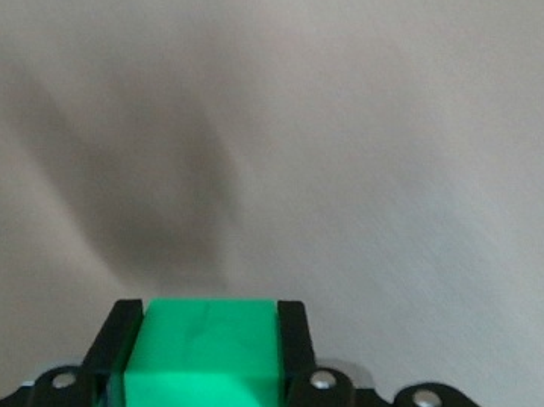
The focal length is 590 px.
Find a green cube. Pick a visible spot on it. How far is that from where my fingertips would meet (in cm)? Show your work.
Where the fingertips would meet: at (208, 359), depth ≈ 16.4 cm
Green cube: at (202, 377), depth ≈ 12.3 cm
Ahead = object depth − fingertip depth = 12.3 − 16.4 = -4.1 cm
Right of the fingertips ≈ 0.1 cm
Down from the fingertips ≈ -1.2 cm
Total distance = √(ahead² + right² + down²) = √((-4.1)² + 0.1² + (-1.2)²) = 4.3 cm
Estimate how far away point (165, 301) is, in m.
0.153
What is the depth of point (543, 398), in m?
0.207
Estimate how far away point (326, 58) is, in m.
0.175
